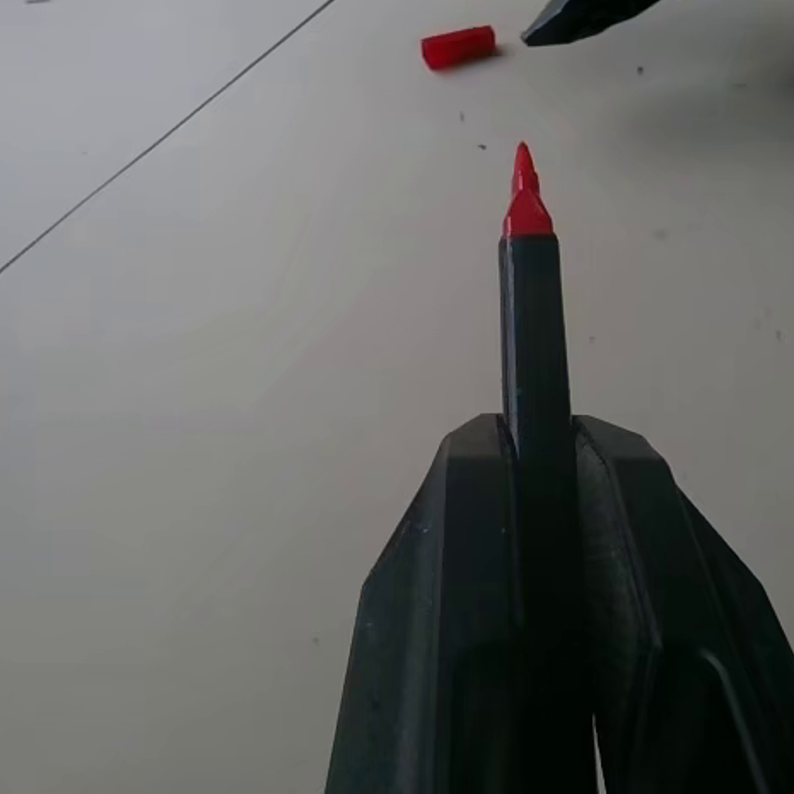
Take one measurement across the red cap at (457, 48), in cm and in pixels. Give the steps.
True size: about 3.0 cm
Endpoints: (422, 56), (494, 40)
Size in the image = sqrt((494 - 422)^2 + (56 - 40)^2) = 74 px
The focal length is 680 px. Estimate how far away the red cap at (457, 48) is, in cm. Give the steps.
Distance = focal length * true size / size in the image = 680 * 3.0 / 74 = 27.6 cm
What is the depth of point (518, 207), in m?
0.106
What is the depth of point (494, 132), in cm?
24.7
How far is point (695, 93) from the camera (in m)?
0.254
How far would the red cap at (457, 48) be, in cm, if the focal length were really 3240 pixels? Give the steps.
Distance = focal length * true size / size in the image = 3240 * 3.0 / 74 = 131.4 cm
